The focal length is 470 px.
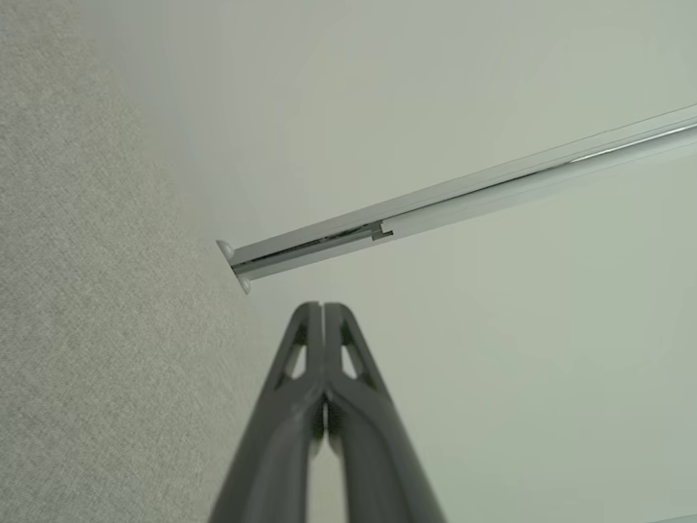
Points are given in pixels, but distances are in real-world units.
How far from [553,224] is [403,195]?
25.6 cm

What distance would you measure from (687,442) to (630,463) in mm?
132

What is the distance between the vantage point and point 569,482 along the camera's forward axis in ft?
3.650

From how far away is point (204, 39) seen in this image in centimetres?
64.2

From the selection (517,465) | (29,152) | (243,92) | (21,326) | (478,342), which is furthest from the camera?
(517,465)

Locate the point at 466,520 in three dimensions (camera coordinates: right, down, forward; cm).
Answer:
(30.6, 67.0, 118.2)

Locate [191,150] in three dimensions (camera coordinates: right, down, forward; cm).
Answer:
(-24.0, -17.0, 71.5)

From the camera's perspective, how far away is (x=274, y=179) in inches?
29.20

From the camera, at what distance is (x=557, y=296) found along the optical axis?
0.853 meters

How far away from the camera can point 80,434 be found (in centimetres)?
19.7

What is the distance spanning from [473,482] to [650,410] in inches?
16.66

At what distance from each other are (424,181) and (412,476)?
2.333ft

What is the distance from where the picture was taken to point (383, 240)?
79.5cm

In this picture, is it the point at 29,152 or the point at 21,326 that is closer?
the point at 21,326

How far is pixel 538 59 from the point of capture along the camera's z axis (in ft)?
2.185

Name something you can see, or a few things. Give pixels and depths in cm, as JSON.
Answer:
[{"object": "pale wall", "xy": [582, 377], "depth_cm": 95.1}, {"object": "metal rail", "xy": [563, 165], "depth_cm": 74.4}]

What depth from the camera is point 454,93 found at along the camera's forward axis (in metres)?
0.685
